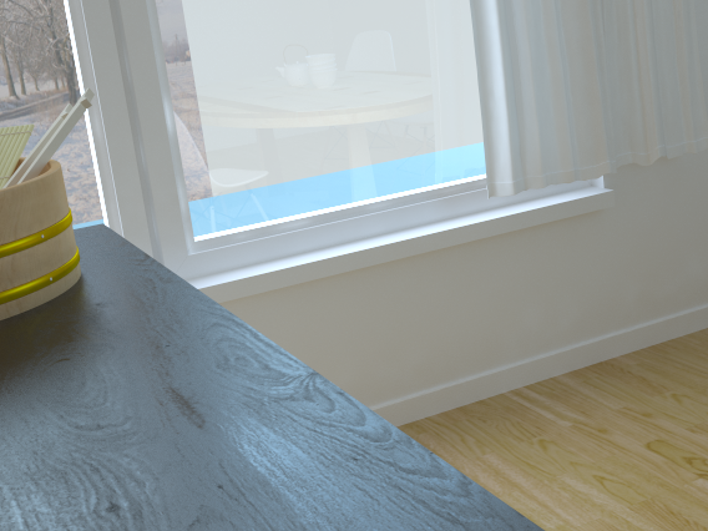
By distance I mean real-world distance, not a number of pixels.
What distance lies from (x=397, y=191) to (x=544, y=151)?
43 cm

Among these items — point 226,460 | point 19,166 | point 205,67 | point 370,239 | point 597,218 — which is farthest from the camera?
point 597,218

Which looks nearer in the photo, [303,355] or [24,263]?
[24,263]

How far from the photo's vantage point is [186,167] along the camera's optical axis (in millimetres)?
2867

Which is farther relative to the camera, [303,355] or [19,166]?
[303,355]

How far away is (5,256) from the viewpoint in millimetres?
1219

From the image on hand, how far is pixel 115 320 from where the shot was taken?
116 centimetres

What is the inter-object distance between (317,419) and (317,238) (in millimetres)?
2190

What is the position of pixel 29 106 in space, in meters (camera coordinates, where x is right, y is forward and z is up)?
(-0.78, 2.68, 0.38)

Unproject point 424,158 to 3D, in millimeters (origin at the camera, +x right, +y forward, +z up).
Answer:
(203, 3155, 306)

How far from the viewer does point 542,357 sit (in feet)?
11.0

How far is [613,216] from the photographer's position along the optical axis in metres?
3.36

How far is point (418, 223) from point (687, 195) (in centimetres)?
94

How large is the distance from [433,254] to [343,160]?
1.22ft

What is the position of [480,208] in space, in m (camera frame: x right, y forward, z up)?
(0.37, 3.23, 0.17)

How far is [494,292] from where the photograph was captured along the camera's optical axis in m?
3.23

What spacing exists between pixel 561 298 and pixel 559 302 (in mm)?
14

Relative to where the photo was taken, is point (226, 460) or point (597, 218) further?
point (597, 218)

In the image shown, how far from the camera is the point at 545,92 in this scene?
3047mm

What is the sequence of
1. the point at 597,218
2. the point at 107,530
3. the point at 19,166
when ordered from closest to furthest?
the point at 107,530 → the point at 19,166 → the point at 597,218

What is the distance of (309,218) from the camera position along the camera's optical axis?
302cm

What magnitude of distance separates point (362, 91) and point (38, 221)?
1.86 metres

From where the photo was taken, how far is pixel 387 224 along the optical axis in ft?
10.2
